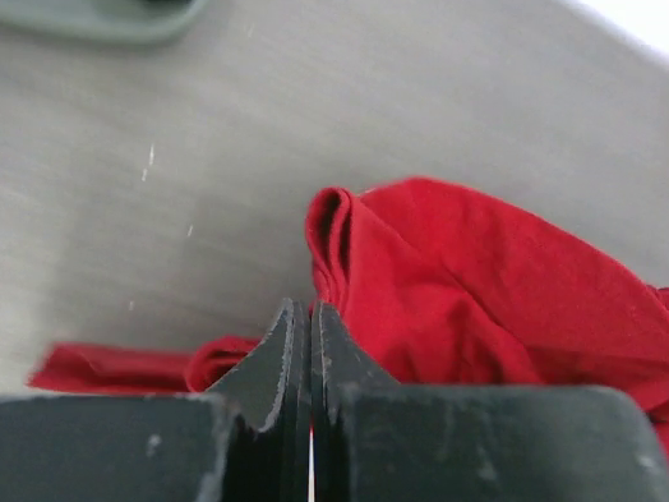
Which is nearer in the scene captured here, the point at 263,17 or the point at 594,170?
the point at 263,17

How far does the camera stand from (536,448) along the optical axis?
1.28 inches

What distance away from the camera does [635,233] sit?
1.937 feet

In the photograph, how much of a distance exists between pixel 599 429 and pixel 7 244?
1.316 feet

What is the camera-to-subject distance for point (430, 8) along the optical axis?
51.7 cm

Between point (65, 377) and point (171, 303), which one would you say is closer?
point (65, 377)

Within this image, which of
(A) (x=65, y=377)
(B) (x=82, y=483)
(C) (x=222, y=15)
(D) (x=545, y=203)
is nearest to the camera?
(B) (x=82, y=483)

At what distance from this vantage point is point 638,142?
2.010ft

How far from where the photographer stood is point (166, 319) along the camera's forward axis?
1.254ft

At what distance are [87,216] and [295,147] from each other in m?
0.179

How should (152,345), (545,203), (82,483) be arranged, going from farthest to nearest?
1. (545,203)
2. (152,345)
3. (82,483)

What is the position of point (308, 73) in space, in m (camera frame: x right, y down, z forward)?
(-0.024, -0.161, 0.454)

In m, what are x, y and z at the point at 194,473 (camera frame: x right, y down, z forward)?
(-0.009, 0.014, 0.031)

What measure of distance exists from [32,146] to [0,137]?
0.070 ft

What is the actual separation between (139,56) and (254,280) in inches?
8.00

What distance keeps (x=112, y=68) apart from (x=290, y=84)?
14.7 centimetres

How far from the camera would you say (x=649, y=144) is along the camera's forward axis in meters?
0.619

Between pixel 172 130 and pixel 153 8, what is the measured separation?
0.335ft

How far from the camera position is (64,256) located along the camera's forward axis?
36.0 centimetres

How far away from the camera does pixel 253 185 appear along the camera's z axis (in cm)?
42.1

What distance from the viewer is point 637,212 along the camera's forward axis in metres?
0.596

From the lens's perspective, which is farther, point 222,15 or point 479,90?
point 479,90

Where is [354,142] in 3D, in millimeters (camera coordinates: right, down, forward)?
(18, -100, 463)
